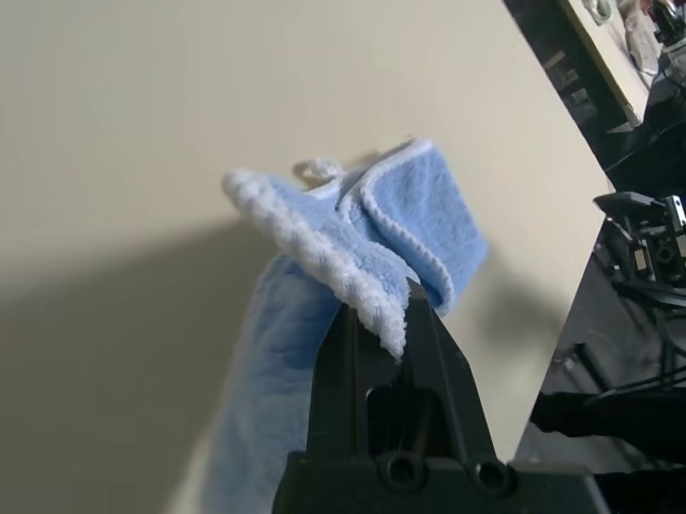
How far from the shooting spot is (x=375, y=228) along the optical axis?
0.296m

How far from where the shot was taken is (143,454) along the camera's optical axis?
18.9cm

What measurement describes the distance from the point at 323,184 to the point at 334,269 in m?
0.206

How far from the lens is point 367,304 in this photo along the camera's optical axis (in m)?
0.096

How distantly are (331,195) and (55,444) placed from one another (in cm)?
20.3

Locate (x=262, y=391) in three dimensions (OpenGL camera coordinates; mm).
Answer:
(-23, -38, -121)

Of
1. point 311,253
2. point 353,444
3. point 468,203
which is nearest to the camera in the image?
point 353,444

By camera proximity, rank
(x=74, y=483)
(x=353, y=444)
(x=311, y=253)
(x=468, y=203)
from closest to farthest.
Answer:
(x=353, y=444), (x=311, y=253), (x=74, y=483), (x=468, y=203)

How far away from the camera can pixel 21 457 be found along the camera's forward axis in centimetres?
16.5

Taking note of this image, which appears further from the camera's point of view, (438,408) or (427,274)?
(427,274)

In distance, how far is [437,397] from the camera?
0.080 metres

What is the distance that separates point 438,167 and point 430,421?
285mm

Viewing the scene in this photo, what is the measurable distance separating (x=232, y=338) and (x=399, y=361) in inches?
6.22

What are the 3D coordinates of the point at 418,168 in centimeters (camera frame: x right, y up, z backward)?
(5.8, 7.1, -32.5)

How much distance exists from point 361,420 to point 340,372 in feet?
0.040

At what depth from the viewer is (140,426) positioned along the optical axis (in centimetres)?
19.2

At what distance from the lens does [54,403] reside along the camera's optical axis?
175 mm

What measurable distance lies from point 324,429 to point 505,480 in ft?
0.099

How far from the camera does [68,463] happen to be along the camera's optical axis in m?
0.173

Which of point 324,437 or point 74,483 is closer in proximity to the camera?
point 324,437

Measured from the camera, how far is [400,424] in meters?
0.085

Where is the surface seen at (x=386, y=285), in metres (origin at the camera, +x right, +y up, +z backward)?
(0.011, -0.006, -0.104)

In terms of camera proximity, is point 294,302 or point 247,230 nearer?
point 294,302
